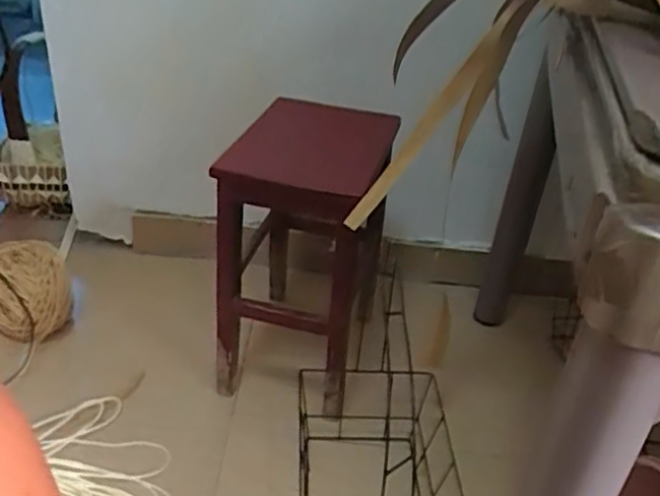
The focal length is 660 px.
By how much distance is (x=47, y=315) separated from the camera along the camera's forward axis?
126.8 cm

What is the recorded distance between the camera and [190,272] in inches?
61.18

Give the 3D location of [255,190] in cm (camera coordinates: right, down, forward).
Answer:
(-11.1, -8.6, 98.6)

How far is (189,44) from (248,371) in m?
0.614

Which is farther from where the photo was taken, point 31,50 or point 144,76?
point 31,50

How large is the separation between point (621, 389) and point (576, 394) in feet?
0.152

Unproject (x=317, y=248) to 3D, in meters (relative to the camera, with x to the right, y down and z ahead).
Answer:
(-0.029, 0.001, 1.514)

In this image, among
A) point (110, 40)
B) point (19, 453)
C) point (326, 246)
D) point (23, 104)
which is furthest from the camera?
point (23, 104)

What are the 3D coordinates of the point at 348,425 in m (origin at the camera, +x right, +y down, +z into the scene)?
(0.033, 0.308, 1.148)

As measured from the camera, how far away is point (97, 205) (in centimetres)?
156.6

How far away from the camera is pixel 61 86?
1.426 m

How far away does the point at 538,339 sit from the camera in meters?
1.389

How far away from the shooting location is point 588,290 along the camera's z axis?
1.419 feet

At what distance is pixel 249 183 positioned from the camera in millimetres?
983

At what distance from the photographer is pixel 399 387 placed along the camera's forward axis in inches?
43.43

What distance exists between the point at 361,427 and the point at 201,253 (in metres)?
0.612

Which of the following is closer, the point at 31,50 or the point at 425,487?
the point at 425,487

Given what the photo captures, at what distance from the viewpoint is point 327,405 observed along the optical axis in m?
1.149

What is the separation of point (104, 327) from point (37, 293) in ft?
1.132

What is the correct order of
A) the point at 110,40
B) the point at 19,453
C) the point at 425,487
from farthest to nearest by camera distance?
the point at 110,40 > the point at 425,487 > the point at 19,453

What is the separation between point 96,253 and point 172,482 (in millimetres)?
726

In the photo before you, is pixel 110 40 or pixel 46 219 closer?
pixel 110 40

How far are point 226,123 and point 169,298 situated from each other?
0.506 meters
